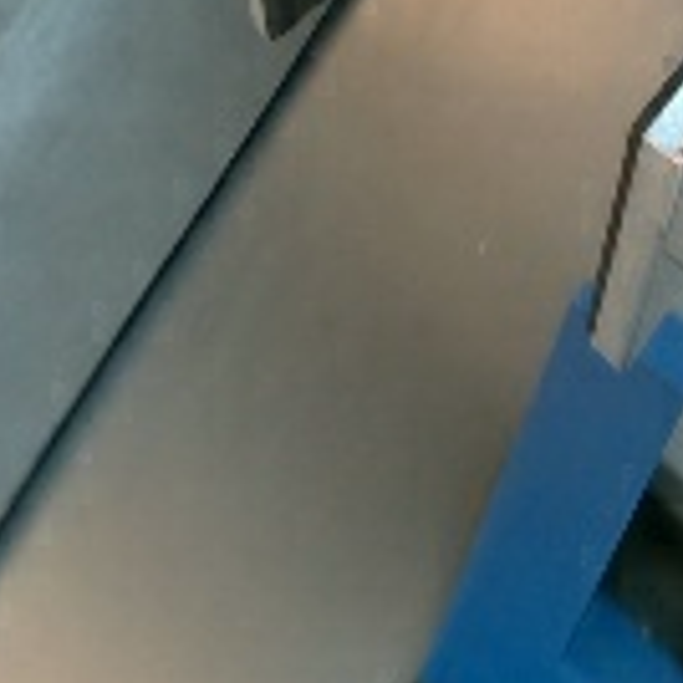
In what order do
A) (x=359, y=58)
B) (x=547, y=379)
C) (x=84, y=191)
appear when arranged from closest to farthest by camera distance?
(x=547, y=379) < (x=84, y=191) < (x=359, y=58)

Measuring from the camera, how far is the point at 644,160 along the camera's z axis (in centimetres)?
10.2

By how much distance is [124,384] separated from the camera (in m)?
0.31

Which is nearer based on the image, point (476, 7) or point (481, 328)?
point (481, 328)

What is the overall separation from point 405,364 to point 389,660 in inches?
2.95

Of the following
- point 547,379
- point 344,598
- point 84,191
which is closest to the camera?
point 547,379

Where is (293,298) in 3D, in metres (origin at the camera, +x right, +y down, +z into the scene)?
(-0.018, -0.012, 0.299)

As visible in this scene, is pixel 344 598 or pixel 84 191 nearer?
pixel 344 598

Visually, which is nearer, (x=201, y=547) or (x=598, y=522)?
(x=598, y=522)

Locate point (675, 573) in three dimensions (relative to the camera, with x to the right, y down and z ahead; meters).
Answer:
(0.103, 0.054, 0.239)

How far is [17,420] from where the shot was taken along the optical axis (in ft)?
0.97

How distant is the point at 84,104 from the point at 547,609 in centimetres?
20.6

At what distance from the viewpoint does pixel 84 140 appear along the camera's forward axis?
291 mm

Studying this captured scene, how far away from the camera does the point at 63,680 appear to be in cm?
28.4

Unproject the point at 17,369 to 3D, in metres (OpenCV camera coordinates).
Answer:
(-0.115, 0.007, 0.292)

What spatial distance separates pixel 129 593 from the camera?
286 millimetres

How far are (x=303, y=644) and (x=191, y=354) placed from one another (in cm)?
9.1

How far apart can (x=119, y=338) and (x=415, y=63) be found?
0.458ft

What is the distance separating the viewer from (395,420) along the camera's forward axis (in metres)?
0.28

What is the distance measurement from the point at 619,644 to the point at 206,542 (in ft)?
0.47

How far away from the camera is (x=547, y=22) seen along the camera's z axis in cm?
30.1

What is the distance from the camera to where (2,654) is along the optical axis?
0.29 m

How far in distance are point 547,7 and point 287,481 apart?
169mm
